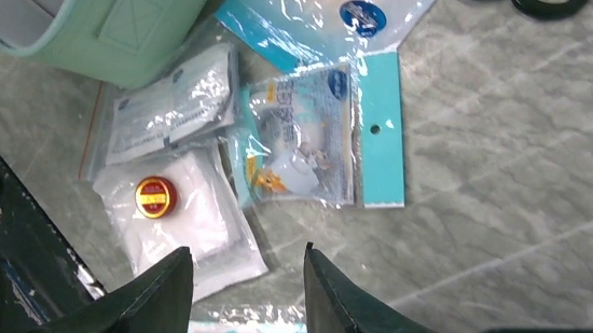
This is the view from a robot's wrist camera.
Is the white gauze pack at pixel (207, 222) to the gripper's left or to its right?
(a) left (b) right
(a) left
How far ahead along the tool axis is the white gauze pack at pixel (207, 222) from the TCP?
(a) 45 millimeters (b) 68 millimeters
(b) 68 millimeters
